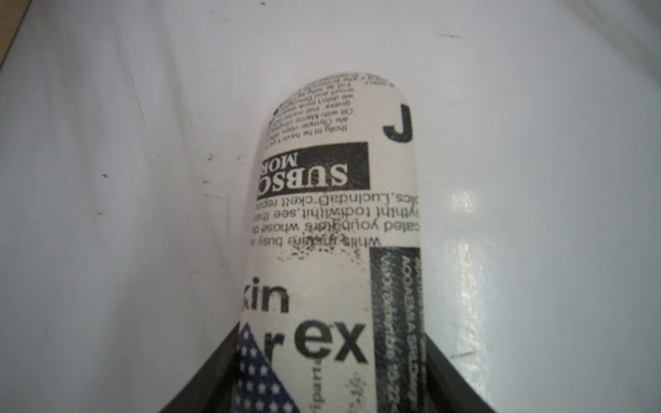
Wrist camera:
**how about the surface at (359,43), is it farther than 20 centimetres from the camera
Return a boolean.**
false

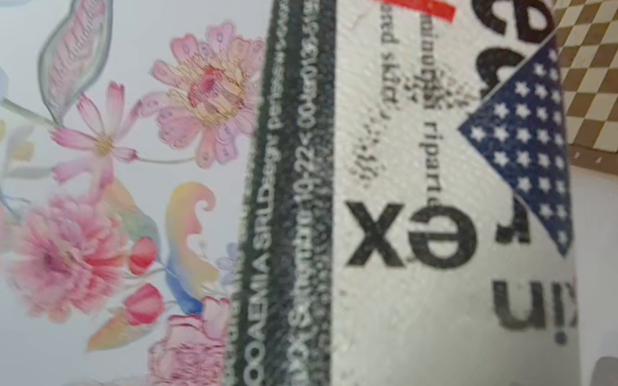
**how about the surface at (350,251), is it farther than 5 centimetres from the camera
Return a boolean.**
true

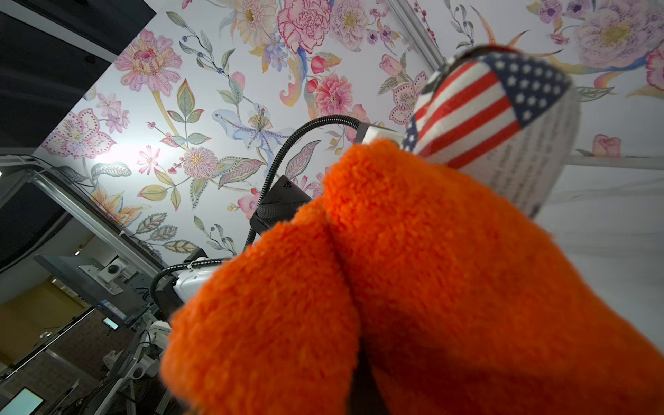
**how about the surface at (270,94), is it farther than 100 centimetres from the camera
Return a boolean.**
false

